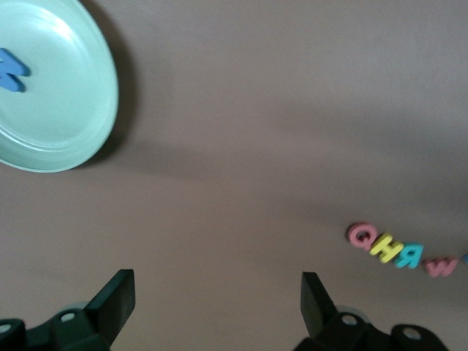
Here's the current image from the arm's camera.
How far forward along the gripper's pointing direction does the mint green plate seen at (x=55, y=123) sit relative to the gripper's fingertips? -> 16.1cm.
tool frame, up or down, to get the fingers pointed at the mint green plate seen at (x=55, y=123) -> Up.
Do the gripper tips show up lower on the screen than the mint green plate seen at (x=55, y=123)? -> Yes.
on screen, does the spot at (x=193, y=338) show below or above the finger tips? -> Below.
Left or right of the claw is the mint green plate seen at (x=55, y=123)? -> Left.
